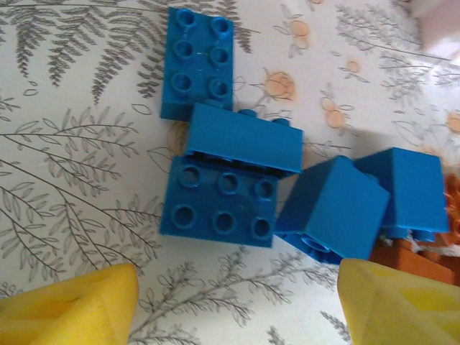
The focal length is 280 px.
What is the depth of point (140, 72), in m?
0.14
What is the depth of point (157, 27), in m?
0.14
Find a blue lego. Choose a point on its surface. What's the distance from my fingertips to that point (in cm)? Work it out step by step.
Where the fingertips would meet: at (237, 275), depth ≈ 9.4 cm
Blue lego: at (198, 57), depth ≈ 12.7 cm
Forward = object depth - fingertip depth = 12.7 - 9.4 = 3.3 cm
Right of the fingertips ≈ -1.7 cm
Down from the fingertips ≈ -8.7 cm
Distance = sqrt(forward^2 + right^2 + down^2) = sqrt(3.3^2 + (-1.7)^2 + (-8.7)^2) = 9.5 cm
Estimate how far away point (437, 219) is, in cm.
13.3
